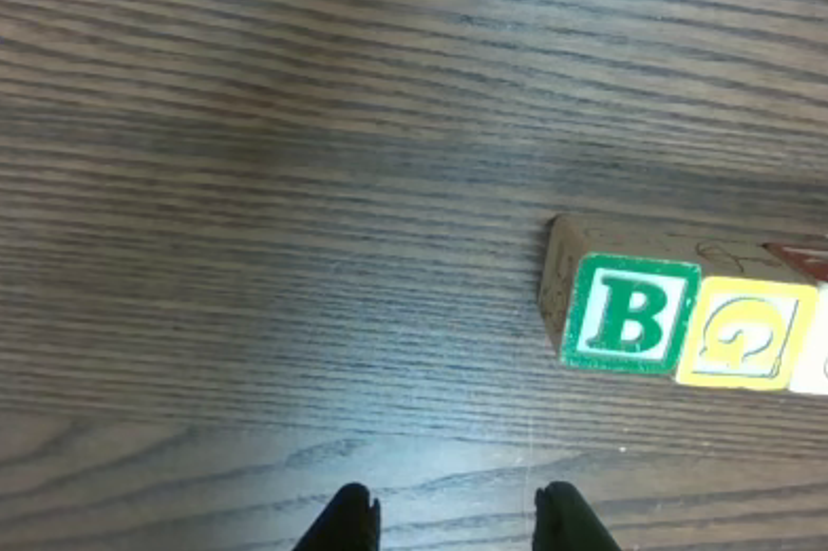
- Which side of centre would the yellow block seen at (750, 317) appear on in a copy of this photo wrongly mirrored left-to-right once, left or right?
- left
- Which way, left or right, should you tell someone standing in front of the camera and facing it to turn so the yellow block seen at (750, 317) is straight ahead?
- left
